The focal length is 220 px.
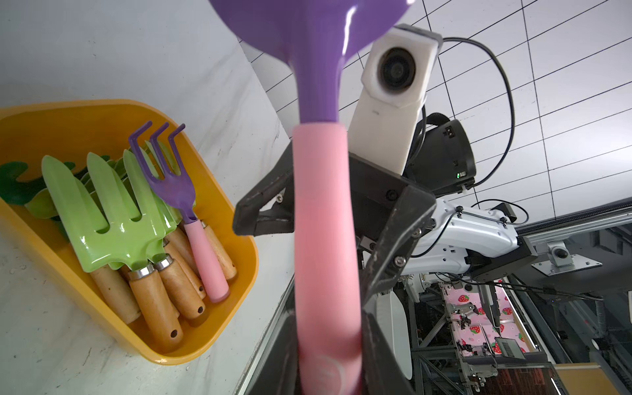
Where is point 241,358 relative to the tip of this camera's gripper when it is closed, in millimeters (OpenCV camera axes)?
(-127, 174, 234)

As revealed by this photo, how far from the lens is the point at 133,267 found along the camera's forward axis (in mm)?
202

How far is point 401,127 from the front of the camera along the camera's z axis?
14.4cm

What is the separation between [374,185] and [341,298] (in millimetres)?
95

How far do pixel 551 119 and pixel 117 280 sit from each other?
84.2cm

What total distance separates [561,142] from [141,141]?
2.753ft

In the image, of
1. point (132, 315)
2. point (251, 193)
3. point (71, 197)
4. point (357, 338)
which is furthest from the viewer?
point (132, 315)

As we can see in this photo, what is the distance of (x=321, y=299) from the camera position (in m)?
0.067

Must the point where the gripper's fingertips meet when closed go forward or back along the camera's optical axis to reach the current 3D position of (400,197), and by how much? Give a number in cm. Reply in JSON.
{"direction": "forward", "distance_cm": 5.0}

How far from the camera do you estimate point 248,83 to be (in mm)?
563

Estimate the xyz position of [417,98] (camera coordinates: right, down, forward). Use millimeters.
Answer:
(56, -57, 135)

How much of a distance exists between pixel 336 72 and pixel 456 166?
0.179m

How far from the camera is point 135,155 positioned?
0.698 feet

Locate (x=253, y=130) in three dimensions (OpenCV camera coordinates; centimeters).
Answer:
(-17.2, -15.0, 52.3)

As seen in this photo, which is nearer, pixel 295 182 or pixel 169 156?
pixel 295 182

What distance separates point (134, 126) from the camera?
242 millimetres

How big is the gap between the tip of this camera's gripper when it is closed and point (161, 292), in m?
0.206

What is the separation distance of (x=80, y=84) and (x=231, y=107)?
244 millimetres

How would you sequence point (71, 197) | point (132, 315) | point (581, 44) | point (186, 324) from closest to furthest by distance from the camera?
1. point (71, 197)
2. point (132, 315)
3. point (186, 324)
4. point (581, 44)

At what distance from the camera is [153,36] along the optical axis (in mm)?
356

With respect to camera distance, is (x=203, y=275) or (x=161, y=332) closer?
(x=161, y=332)

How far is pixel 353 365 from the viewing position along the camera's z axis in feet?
0.218

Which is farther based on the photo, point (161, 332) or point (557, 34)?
point (557, 34)

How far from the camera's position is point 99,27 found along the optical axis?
289mm

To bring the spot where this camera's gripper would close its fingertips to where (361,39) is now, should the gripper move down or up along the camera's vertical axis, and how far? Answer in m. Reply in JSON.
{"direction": "up", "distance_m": 0.100}

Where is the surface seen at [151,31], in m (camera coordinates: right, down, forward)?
(-0.281, -0.251, 0.356)

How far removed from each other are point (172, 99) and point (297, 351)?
412 millimetres
